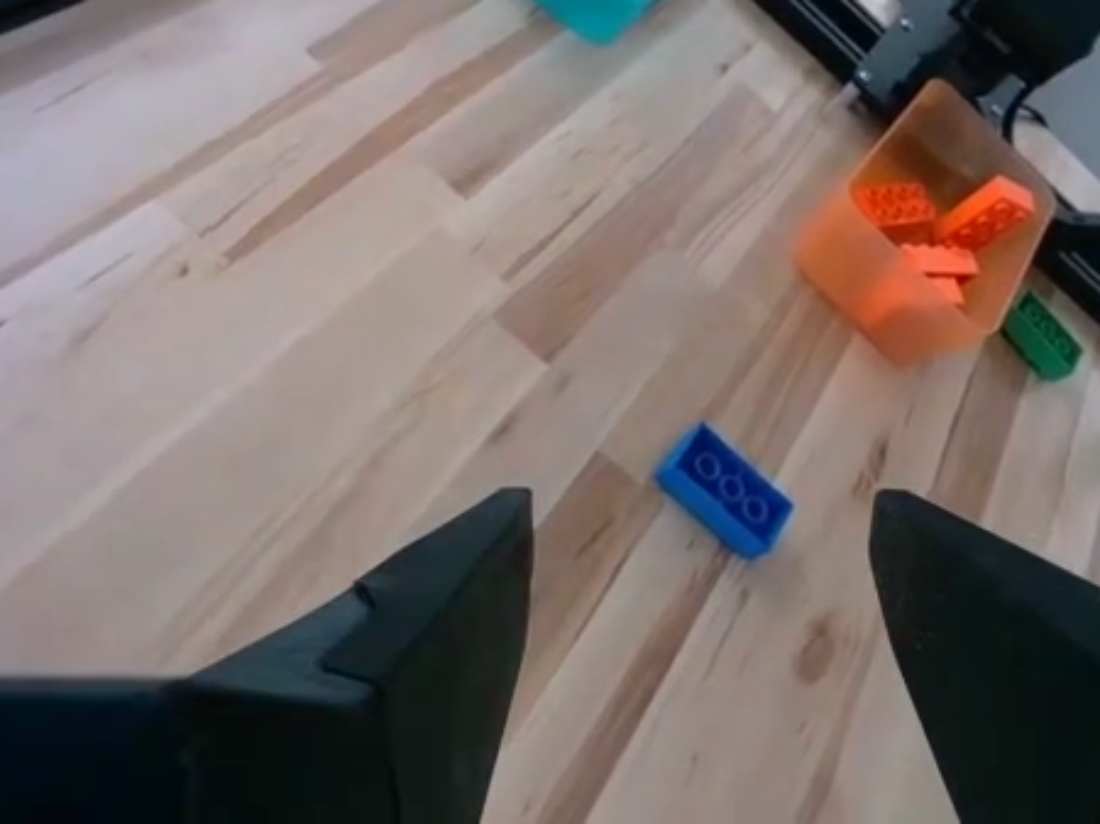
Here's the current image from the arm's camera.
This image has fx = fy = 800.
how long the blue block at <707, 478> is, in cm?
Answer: 7.0
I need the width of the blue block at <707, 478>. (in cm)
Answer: 3.8
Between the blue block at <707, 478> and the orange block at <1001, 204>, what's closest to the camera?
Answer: blue block
